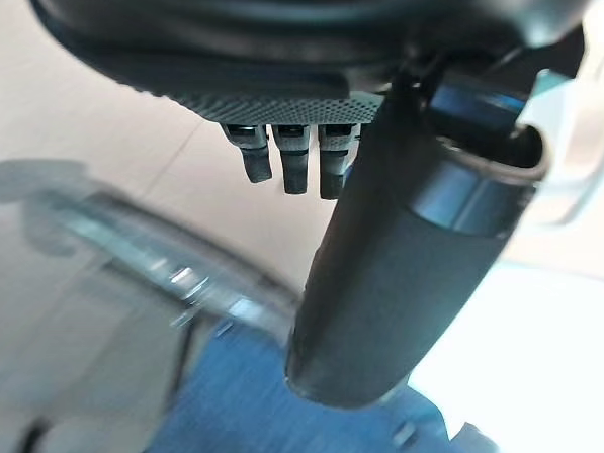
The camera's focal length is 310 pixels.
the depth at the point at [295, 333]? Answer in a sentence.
The camera is separated from the point at [295, 333] by 0.076 metres.

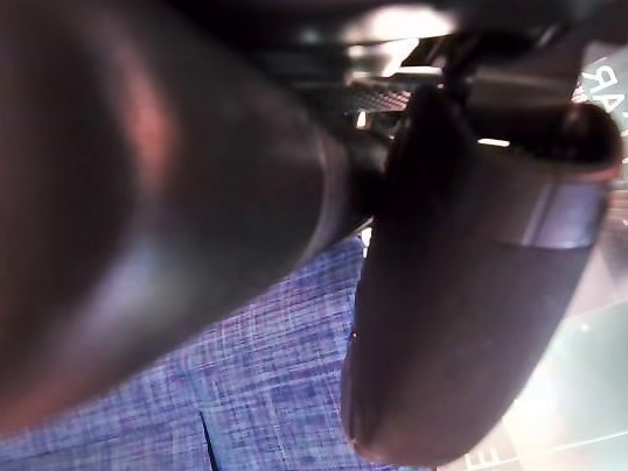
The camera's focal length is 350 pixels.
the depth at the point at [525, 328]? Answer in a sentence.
The camera is separated from the point at [525, 328] by 0.055 metres.

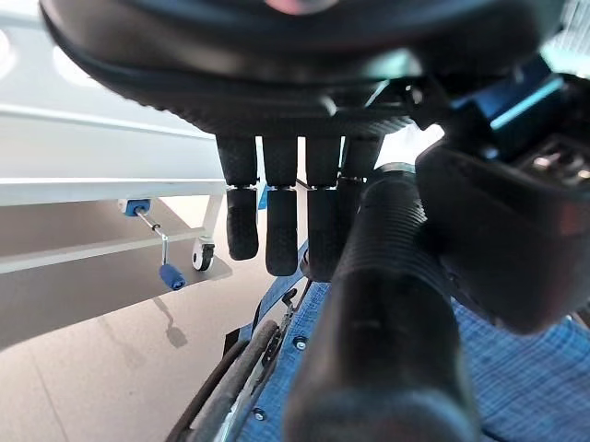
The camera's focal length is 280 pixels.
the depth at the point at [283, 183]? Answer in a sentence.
The camera is separated from the point at [283, 183] by 0.133 metres.

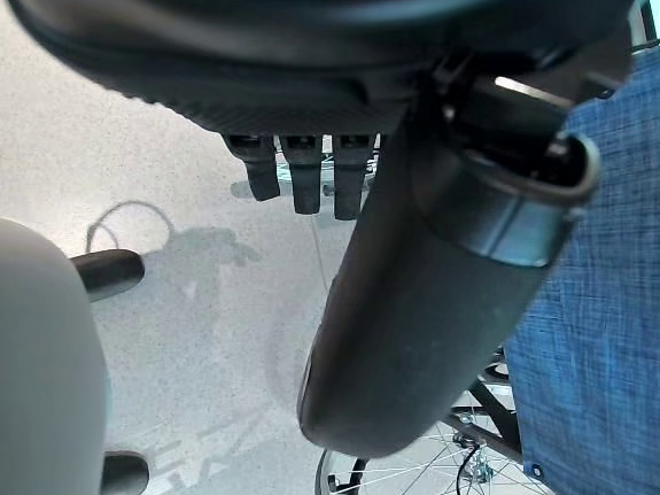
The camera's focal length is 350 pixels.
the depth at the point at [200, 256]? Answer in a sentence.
The camera is separated from the point at [200, 256] by 0.621 metres.

